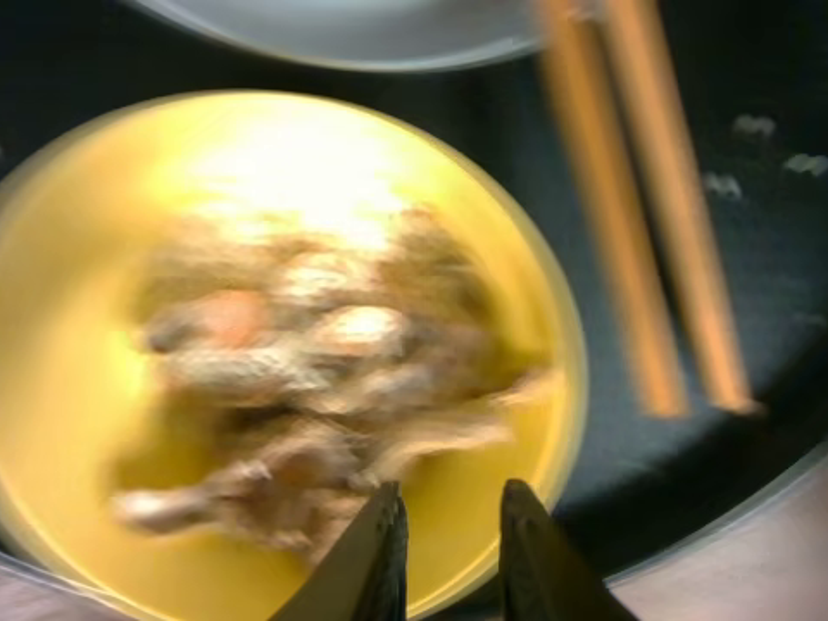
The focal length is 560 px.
> Could you estimate how far the yellow bowl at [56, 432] is from the camera, in cm? Return JSON.
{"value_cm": 12.0}
> What's the horizontal offset of the yellow bowl from the tool tip in this view, in cm? Return JSON. Use signs: + is left.
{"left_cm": 8.6}
